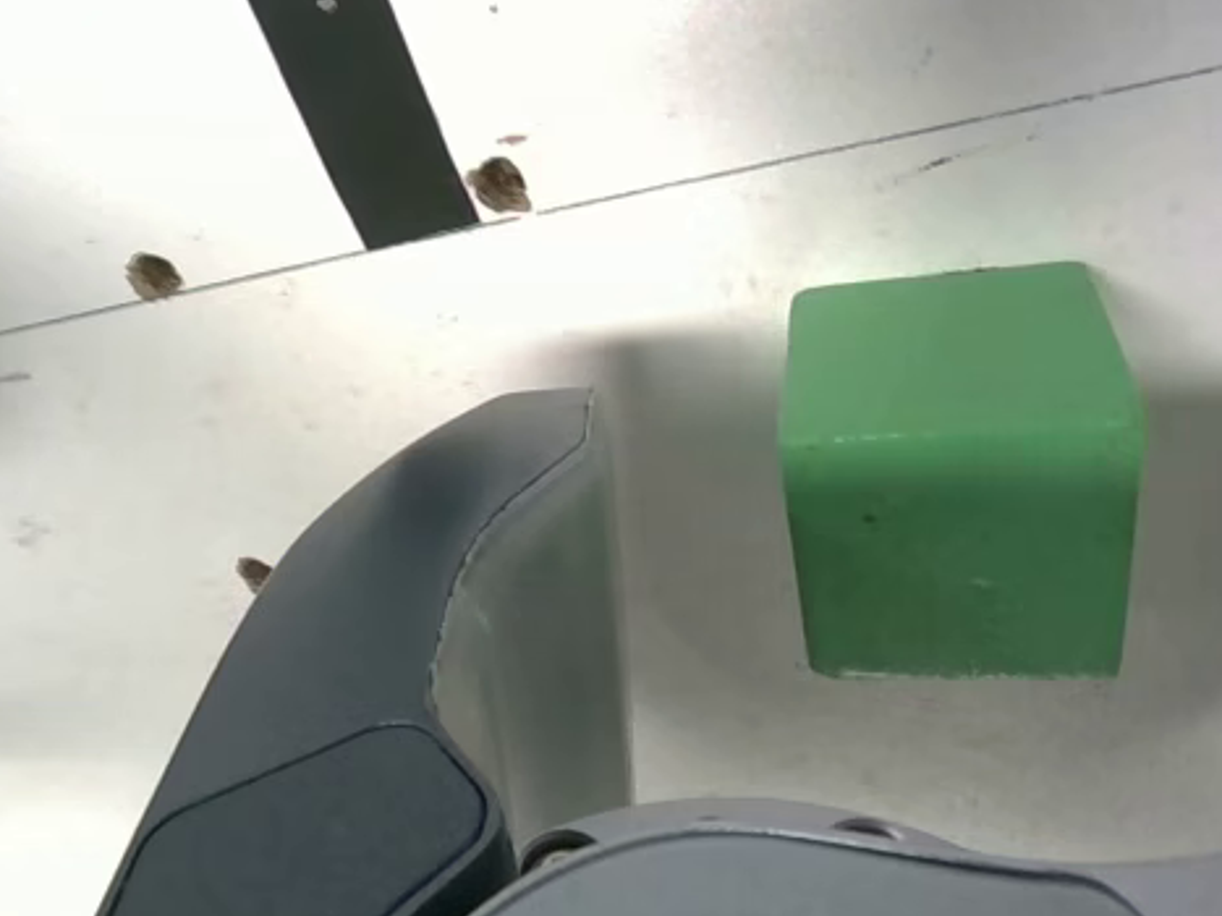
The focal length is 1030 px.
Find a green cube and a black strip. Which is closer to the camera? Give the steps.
Green cube: at (964, 475), depth ≈ 11.0 cm
Black strip: at (331, 48), depth ≈ 14.1 cm
Comparison: 11.0 < 14.1
Closer to the camera: green cube
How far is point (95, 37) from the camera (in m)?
0.147
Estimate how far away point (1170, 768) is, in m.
0.191
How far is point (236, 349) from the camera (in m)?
0.176
